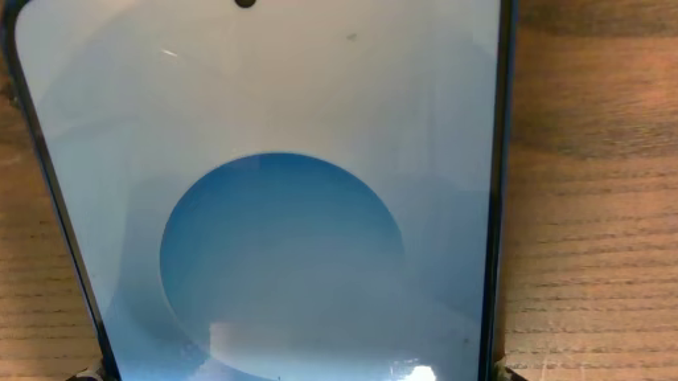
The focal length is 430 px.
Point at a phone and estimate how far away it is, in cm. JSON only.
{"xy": [270, 132], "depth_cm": 7.1}
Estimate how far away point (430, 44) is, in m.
0.065
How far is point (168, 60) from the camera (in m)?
0.067
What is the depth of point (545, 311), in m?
0.088
